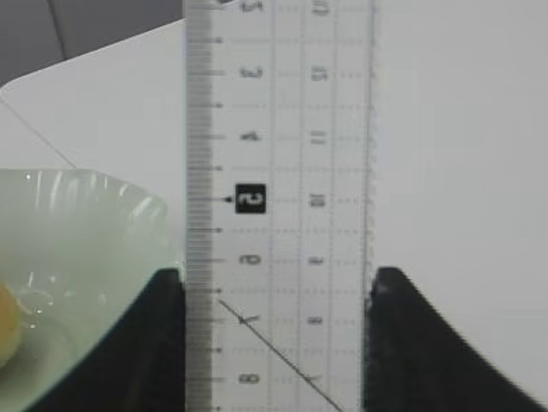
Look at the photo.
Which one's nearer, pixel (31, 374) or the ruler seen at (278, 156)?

ruler seen at (278, 156)

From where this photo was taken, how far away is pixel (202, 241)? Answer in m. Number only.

0.108

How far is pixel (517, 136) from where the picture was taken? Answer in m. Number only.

0.476

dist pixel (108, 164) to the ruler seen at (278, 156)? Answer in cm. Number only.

42.0

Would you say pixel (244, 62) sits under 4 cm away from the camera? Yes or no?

no

